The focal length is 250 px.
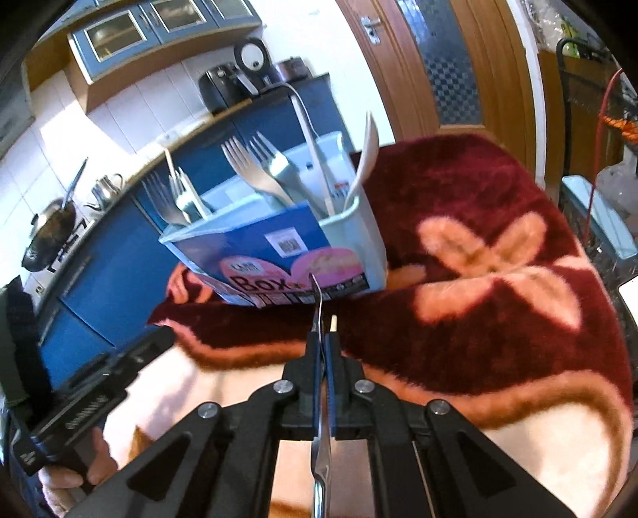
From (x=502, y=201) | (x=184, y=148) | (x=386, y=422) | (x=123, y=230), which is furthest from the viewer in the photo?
(x=184, y=148)

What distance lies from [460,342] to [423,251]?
0.106 metres

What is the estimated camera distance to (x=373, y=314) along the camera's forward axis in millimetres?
183

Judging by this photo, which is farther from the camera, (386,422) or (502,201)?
(502,201)

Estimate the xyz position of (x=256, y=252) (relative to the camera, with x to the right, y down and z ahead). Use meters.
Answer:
(-0.042, -0.016, 0.159)

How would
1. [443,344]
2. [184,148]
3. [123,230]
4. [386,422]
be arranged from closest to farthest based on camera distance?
[386,422]
[443,344]
[123,230]
[184,148]

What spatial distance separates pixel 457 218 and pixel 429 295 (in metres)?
0.097

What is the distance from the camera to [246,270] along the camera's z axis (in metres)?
0.182

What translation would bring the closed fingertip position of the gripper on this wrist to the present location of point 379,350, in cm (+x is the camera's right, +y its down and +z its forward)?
(4.0, 1.5, 3.3)

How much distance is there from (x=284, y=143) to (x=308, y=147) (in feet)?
3.154

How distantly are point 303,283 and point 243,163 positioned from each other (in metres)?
0.107

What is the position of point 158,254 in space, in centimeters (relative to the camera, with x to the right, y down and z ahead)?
(-50.1, -6.9, 64.3)

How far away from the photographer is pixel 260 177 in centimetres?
17.8

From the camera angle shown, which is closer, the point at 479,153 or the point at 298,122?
the point at 479,153

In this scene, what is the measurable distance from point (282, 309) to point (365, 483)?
0.163 meters

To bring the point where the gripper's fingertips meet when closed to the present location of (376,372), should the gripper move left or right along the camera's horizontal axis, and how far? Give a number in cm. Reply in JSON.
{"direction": "right", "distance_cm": 3.7}

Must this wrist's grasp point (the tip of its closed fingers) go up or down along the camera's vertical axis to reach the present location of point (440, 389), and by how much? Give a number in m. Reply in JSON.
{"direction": "down", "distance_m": 0.033}

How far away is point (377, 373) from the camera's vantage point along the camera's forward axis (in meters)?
0.151

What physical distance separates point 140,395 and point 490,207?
1.537ft

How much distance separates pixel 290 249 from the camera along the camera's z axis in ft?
0.509

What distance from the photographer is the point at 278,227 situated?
0.139 m

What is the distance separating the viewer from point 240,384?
186mm

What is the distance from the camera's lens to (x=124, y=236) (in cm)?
53.9

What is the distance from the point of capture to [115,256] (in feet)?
1.719

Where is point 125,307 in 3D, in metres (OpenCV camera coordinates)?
(-0.590, 0.093, 0.565)

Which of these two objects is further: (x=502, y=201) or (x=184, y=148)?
(x=184, y=148)

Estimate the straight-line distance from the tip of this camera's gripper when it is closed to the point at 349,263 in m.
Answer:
0.067
